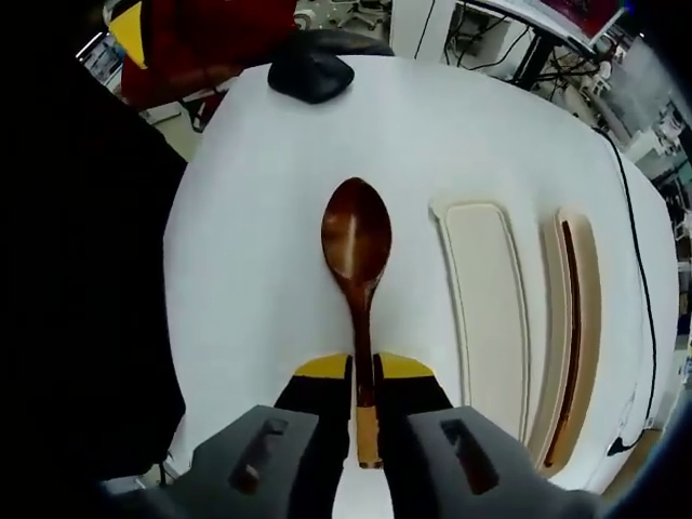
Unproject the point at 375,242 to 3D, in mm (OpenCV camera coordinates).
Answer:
(10, -6, 128)

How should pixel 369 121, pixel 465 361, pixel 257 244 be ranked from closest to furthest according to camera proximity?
pixel 465 361 < pixel 257 244 < pixel 369 121

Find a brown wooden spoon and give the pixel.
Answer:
(356, 243)

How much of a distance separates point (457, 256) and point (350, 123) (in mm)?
130

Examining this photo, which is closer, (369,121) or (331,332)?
(331,332)

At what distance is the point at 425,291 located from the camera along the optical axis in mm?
130

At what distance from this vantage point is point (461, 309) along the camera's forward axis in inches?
4.96

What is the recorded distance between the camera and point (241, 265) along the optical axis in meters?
0.136

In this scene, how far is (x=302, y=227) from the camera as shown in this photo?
142 mm

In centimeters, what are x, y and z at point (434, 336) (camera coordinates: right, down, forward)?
(4.5, 4.9, 12.4)

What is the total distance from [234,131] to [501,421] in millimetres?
323

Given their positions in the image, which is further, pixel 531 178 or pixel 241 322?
pixel 531 178

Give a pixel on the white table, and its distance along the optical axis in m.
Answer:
(249,270), 0.135 m

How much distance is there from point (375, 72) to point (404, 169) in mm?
135

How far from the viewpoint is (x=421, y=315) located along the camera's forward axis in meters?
0.127

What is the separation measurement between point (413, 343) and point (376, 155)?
0.422ft

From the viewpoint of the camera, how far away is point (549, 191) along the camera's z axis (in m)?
0.148

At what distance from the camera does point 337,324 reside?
127mm

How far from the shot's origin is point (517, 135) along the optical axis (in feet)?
0.537

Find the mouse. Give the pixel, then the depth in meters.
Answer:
[313,74], 0.155 meters
